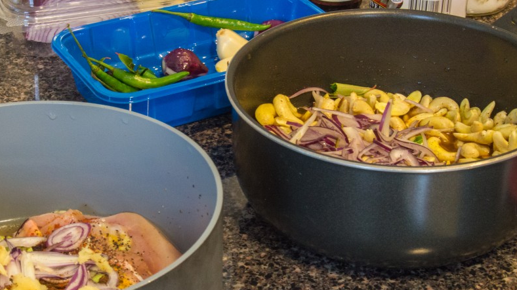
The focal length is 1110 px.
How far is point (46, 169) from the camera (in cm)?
67.0
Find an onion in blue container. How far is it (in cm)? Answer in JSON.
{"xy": [184, 63], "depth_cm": 81.7}
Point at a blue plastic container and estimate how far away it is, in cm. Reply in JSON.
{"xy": [166, 38], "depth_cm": 86.4}
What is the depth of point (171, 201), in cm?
64.7
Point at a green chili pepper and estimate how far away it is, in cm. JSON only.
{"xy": [217, 21], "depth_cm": 86.3}
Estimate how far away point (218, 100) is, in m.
0.79
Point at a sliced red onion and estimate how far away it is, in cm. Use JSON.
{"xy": [75, 4], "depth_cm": 89.4}
